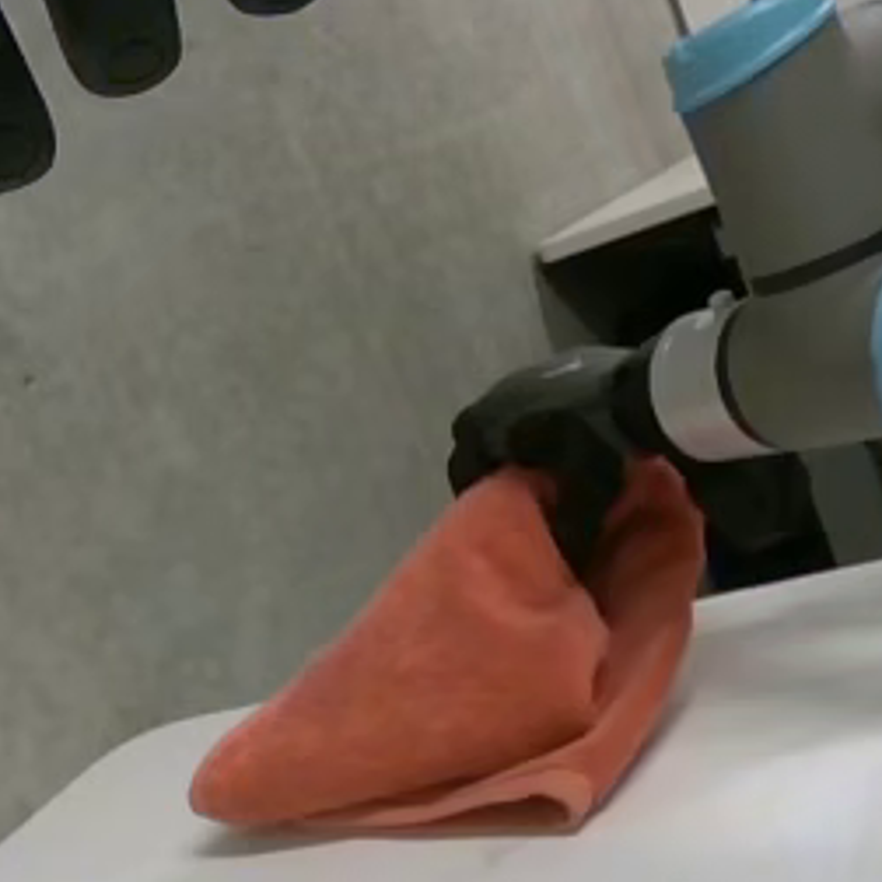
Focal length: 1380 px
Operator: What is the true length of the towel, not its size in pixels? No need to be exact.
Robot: about 0.21 m
